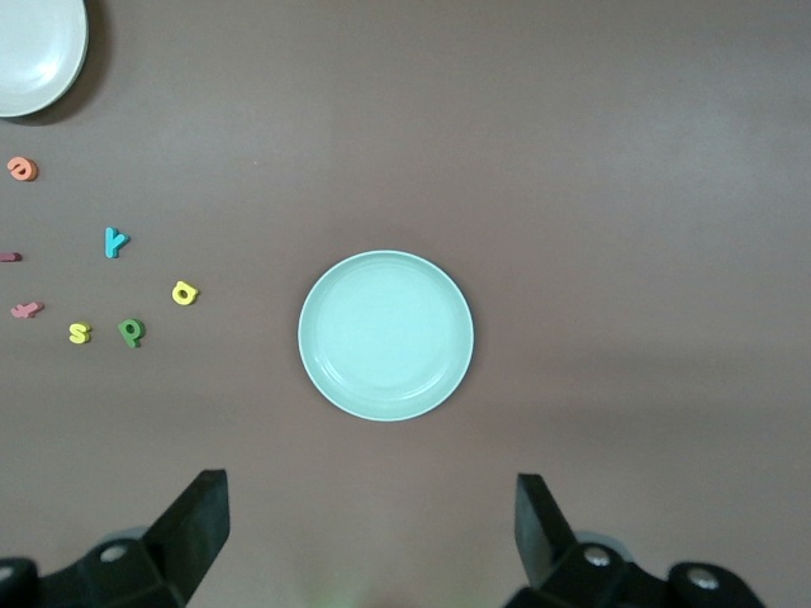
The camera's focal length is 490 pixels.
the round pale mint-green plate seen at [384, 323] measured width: 19.8 cm
